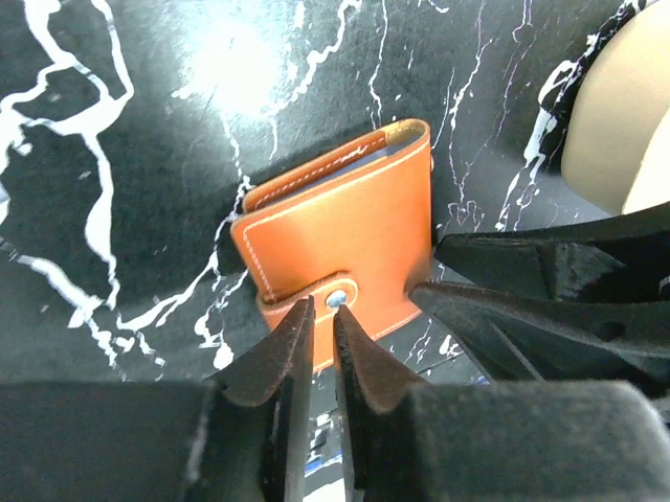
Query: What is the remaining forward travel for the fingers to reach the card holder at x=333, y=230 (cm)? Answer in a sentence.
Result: The forward distance from the fingertips along the approach axis to the card holder at x=333, y=230 is 1.8 centimeters.
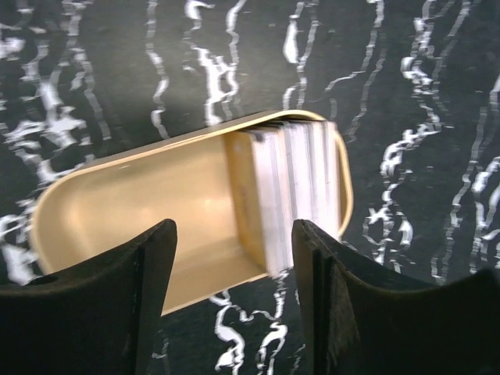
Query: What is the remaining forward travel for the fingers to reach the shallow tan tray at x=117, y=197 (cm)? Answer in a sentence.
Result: The forward distance from the fingertips along the approach axis to the shallow tan tray at x=117, y=197 is 4.9 centimeters.
